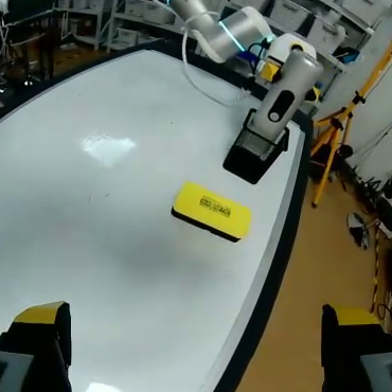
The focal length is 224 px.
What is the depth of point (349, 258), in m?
1.48
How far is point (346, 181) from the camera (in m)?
2.04
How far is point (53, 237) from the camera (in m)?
0.25
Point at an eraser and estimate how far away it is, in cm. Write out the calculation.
Position in the image: (212, 211)
Opposite edges: (175, 195), (249, 228)
Size in pixels = √((249 - 175)² + (228 - 195)²) = 81 px
True size ≈ 11.3 cm
Distance = focal length · true size / size in pixels = 224 · 11.3 / 81 = 31.2 cm
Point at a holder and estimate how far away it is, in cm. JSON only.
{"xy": [254, 154], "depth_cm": 34.9}
